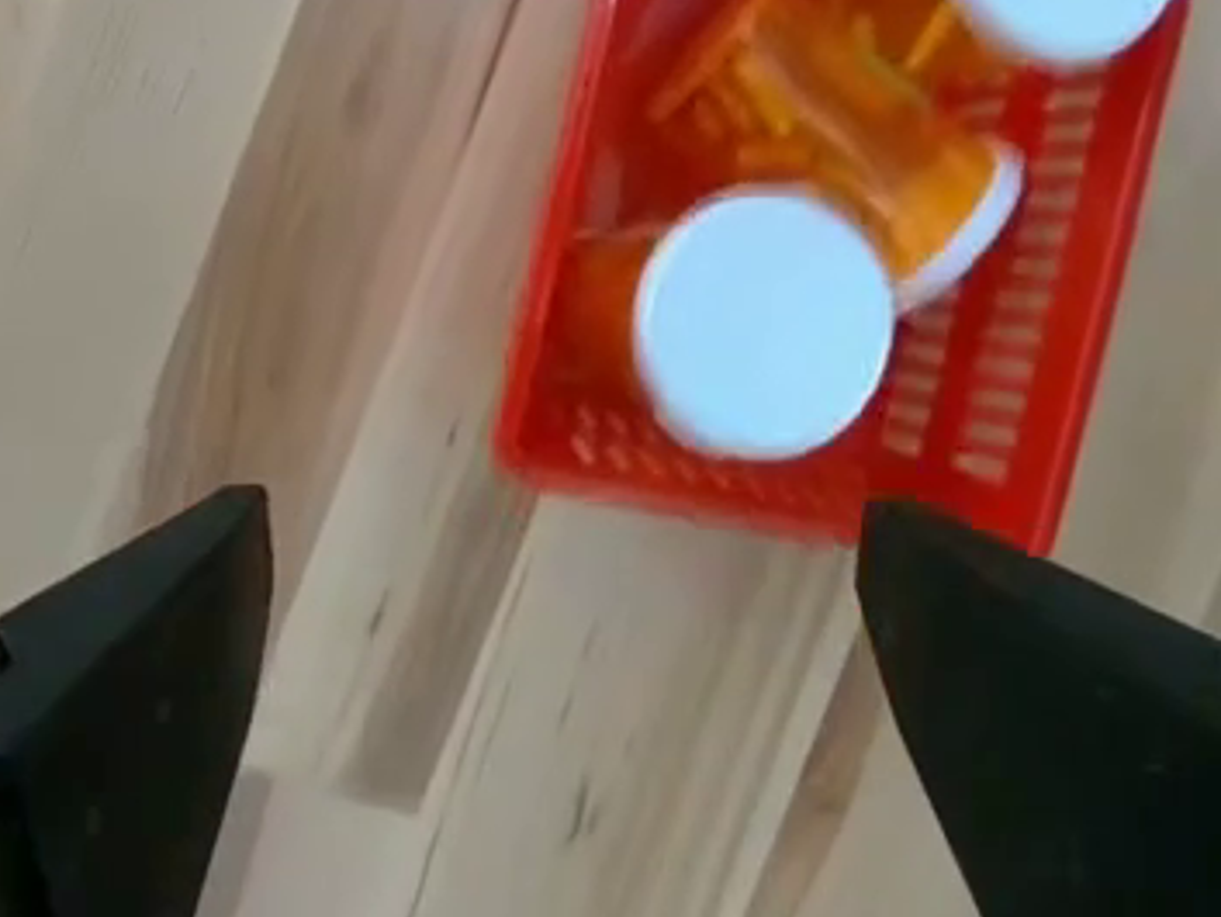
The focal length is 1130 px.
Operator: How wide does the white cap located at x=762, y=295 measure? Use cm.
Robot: 4.6
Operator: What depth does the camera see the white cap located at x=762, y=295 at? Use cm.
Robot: 19.0
